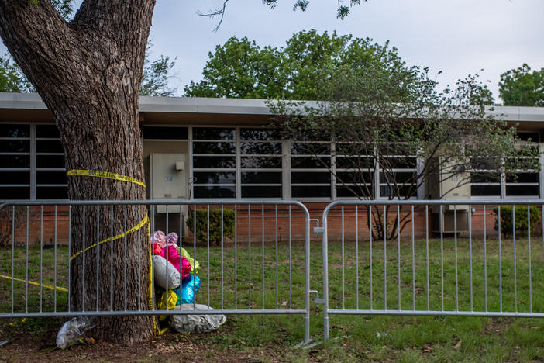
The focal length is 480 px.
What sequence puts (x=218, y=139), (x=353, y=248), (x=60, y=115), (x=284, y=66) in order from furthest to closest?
(x=284, y=66)
(x=218, y=139)
(x=353, y=248)
(x=60, y=115)

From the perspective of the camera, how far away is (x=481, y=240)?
12531 millimetres

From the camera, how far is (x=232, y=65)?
3189 cm

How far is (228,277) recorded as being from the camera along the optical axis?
7402 millimetres

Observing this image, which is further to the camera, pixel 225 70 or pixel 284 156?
pixel 225 70

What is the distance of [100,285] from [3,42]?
2479 mm

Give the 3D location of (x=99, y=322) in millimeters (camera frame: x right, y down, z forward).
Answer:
(-1674, 1366, 4621)

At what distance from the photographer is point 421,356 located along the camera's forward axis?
430cm

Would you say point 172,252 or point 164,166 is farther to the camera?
point 164,166

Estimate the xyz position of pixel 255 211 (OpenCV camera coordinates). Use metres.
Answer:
(-0.45, 0.80, 12.77)

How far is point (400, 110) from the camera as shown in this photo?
1112 centimetres

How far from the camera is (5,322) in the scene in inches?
202

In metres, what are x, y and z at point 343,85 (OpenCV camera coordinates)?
(1.66, -2.21, 10.99)

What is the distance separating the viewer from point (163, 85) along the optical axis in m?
27.8

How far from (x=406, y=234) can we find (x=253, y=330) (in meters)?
9.62

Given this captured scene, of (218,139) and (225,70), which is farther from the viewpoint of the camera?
(225,70)

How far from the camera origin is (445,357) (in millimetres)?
4285

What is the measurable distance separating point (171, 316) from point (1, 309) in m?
2.21

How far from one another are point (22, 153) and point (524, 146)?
12636mm

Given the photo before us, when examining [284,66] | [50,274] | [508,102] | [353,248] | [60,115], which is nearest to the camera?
[60,115]

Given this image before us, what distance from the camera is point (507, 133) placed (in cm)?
1085

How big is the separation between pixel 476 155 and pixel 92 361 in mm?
9457

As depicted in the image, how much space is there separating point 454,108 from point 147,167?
25.7 ft
